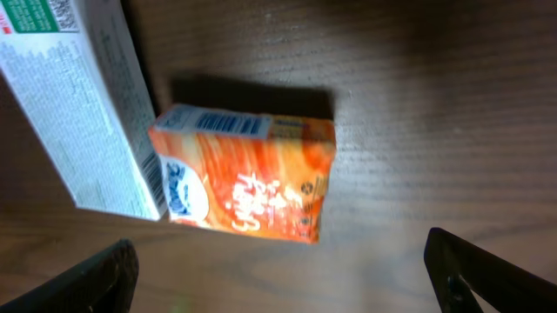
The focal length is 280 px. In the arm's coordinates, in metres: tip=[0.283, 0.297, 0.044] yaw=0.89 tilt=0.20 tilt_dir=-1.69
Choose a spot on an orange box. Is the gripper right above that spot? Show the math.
Orange box: at (246, 162)
Going straight down, the gripper lands at: (285, 212)
Gap right in the picture ≈ -0.016 m
Gap up in the picture ≈ 0.021 m
Picture right, in the arm's axes = (cos(yaw), sin(yaw)) = (cos(0.89), sin(0.89)) = (0.629, 0.777)
Picture up, in the arm's axes = (-sin(yaw), cos(yaw)) = (-0.777, 0.629)
Move = gap right · picture right + gap up · picture up = -0.016 · (0.629, 0.777) + 0.021 · (-0.777, 0.629) = (-0.026, 0.001) m
New position = tip + move = (0.283, 0.297) + (-0.026, 0.001) = (0.257, 0.298) m
Length of the move = √((-0.026)² + 0.001²) = 0.026 m
Lined up (within 0.02 m)? 0.026 ≥ 0.02, so no
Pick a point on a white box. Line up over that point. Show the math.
White box: at (70, 64)
Going straight down, the gripper lands at: (285, 212)
Gap right in the picture ≈ -0.075 m
Gap up in the picture ≈ 0.056 m
Picture right, in the arm's axes = (cos(yaw), sin(yaw)) = (cos(0.89), sin(0.89)) = (0.629, 0.777)
Picture up, in the arm's axes = (-sin(yaw), cos(yaw)) = (-0.777, 0.629)
Move = gap right · picture right + gap up · picture up = -0.075 · (0.629, 0.777) + 0.056 · (-0.777, 0.629) = (-0.091, -0.023) m
New position = tip + move = (0.283, 0.297) + (-0.091, -0.023) = (0.192, 0.274) m
Length of the move = √((-0.091)² + (-0.023)²) = 0.094 m
Already lined up (within 0.02 m)? 0.094 ≥ 0.02, so no
